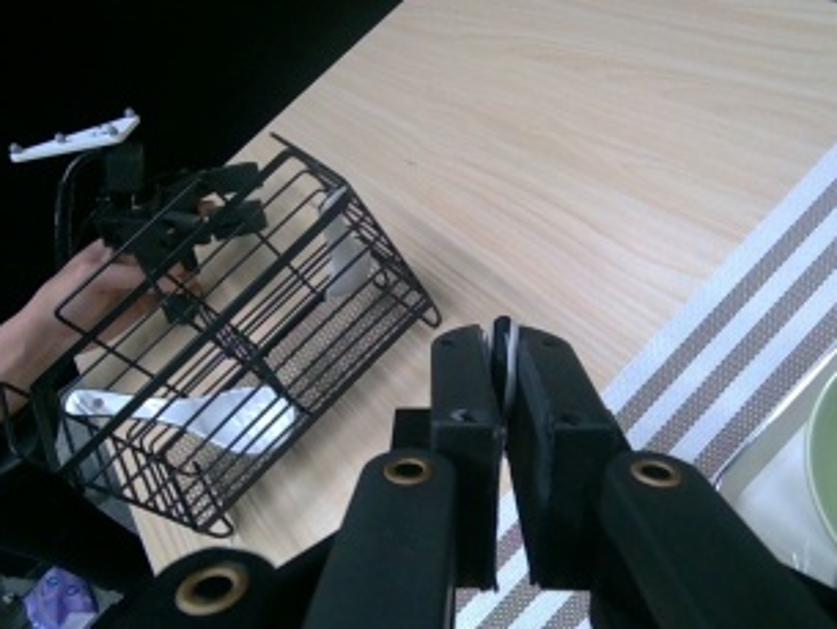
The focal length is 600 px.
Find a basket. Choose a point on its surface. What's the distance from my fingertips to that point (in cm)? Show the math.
Where the fingertips would meet: pixel (482, 364), depth ≈ 11.2 cm
Basket: pixel (171, 405), depth ≈ 35.8 cm
Ahead = object depth - fingertip depth = 35.8 - 11.2 = 24.6 cm
Right of the fingertips ≈ -16.8 cm
Down from the fingertips ≈ 3.9 cm
Total distance = √(ahead² + right² + down²) = √(24.6² + (-16.8)² + 3.9²) = 30.0 cm
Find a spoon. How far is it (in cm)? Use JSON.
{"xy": [240, 418], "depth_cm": 35.9}
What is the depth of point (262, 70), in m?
0.92
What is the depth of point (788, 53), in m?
0.40
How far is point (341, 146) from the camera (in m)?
0.57
